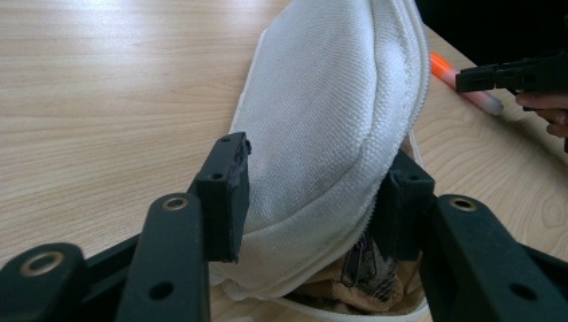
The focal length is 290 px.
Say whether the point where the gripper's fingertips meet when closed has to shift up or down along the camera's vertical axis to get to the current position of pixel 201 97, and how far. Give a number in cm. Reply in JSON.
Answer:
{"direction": "up", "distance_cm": 4.8}

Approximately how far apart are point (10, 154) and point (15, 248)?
0.05 meters

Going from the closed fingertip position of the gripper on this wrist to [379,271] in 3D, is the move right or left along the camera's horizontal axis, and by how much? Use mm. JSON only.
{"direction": "right", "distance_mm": 34}

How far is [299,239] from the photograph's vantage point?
9.2cm

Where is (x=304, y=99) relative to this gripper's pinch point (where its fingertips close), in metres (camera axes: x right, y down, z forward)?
(-0.002, -0.027, 0.006)

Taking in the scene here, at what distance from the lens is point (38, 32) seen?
0.19 meters

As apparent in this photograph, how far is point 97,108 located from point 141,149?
40 mm

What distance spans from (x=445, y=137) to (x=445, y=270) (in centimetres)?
26.3

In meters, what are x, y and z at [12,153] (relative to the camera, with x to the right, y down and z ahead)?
(-0.133, -0.004, 0.141)

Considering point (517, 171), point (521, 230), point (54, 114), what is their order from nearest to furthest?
point (54, 114) < point (521, 230) < point (517, 171)

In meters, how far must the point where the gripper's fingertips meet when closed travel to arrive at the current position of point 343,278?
0.05

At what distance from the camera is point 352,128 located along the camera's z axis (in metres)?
0.08

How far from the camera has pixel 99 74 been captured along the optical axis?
0.19 meters

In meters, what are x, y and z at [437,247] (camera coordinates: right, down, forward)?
(0.037, 0.021, 0.071)

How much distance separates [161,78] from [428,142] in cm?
23.9

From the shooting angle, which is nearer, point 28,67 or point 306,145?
point 306,145

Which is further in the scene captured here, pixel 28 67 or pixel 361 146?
pixel 28 67

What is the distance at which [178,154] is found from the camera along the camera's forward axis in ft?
0.57

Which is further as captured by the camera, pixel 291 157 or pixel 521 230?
pixel 521 230

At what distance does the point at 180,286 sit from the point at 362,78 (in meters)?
0.07

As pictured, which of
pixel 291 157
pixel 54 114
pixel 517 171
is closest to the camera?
pixel 291 157

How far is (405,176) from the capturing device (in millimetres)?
79

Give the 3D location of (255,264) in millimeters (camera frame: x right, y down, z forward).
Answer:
(-10, 37, 104)

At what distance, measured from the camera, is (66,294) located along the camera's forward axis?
50mm

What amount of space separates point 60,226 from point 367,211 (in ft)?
0.44

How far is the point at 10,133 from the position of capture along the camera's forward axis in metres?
0.15

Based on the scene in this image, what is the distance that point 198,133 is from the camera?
0.19 meters
